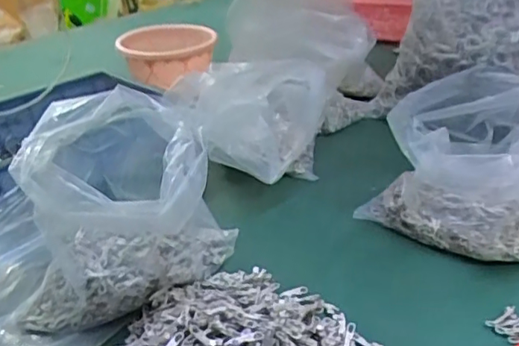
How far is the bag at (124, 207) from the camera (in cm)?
45.4
